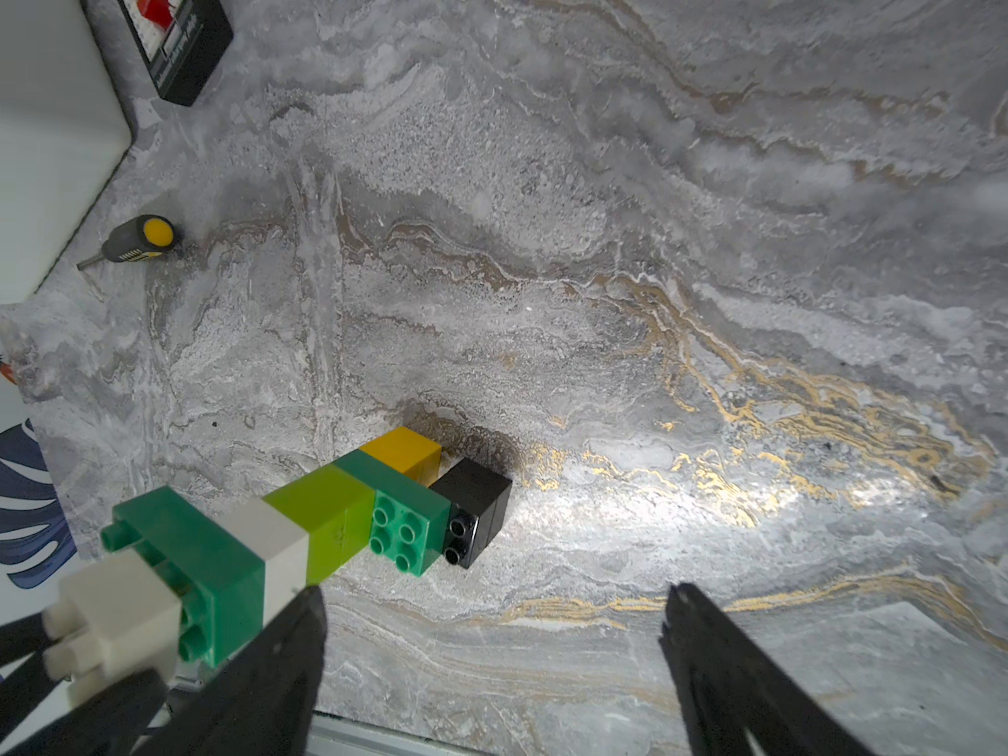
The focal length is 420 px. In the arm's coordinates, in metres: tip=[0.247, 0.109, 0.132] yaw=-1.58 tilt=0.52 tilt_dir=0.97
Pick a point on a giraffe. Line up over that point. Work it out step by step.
Giraffe: at (321, 524)
Going straight down, the gripper lands at: (615, 438)
Gap right in the picture ~ -0.107 m
Gap up in the picture ~ -0.028 m
Picture right, in the arm's axes = (cos(yaw), sin(yaw)) = (cos(-1.58), sin(-1.58)) = (-0.009, -1.000)
Picture up, in the arm's axes = (-sin(yaw), cos(yaw)) = (1.000, -0.009)
Move = gap right * picture right + gap up * picture up = -0.107 * (-0.009, -1.000) + (-0.028) * (1.000, -0.009) = (-0.027, 0.107) m
New position = tip + move = (0.247, 0.109) + (-0.027, 0.107) = (0.220, 0.216) m
Distance to move = sqrt((-0.027)**2 + 0.107**2) = 0.110 m
Already lined up (within 0.02 m)? 0.110 >= 0.02, so no
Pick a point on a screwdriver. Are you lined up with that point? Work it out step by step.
Screwdriver: at (137, 238)
Going straight down, the gripper lands at: (615, 438)
Gap right in the picture ~ -0.343 m
Gap up in the picture ~ 0.098 m
Picture right, in the arm's axes = (cos(yaw), sin(yaw)) = (cos(-1.58), sin(-1.58)) = (-0.009, -1.000)
Picture up, in the arm's axes = (-sin(yaw), cos(yaw)) = (1.000, -0.009)
Move = gap right * picture right + gap up * picture up = -0.343 * (-0.009, -1.000) + 0.098 * (1.000, -0.009) = (0.101, 0.342) m
New position = tip + move = (0.247, 0.109) + (0.101, 0.342) = (0.348, 0.451) m
Distance to move = sqrt(0.101**2 + 0.342**2) = 0.357 m
Lined up (within 0.02 m)? 0.357 >= 0.02, so no
